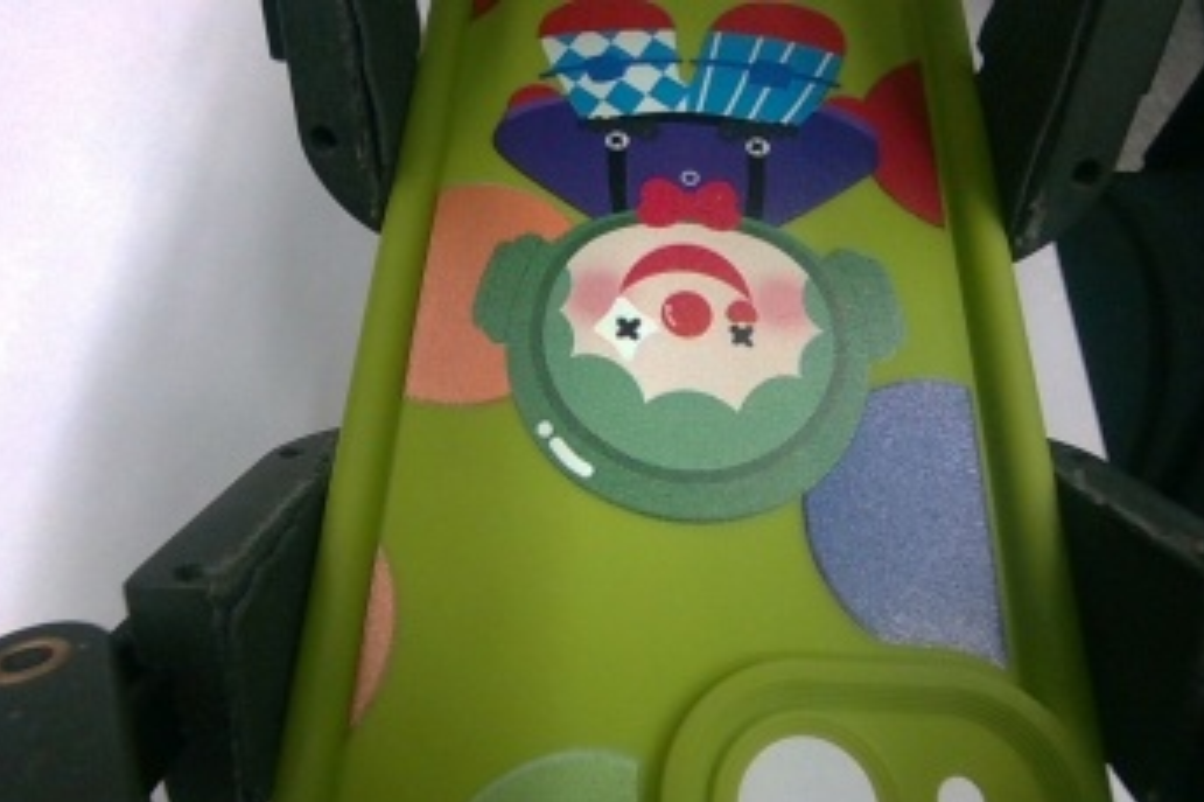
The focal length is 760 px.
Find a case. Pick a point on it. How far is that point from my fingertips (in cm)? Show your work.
Where the fingertips would meet: pixel (666, 470), depth ≈ 11.4 cm
Case: pixel (649, 579), depth ≈ 6.9 cm
Ahead = object depth − fingertip depth = 6.9 − 11.4 = -4.5 cm
Right of the fingertips ≈ -0.5 cm
Down from the fingertips ≈ 0.7 cm
Distance = √(ahead² + right² + down²) = √((-4.5)² + (-0.5)² + 0.7²) = 4.6 cm
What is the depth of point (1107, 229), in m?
0.29
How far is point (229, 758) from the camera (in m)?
0.06
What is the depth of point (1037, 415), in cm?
7.6
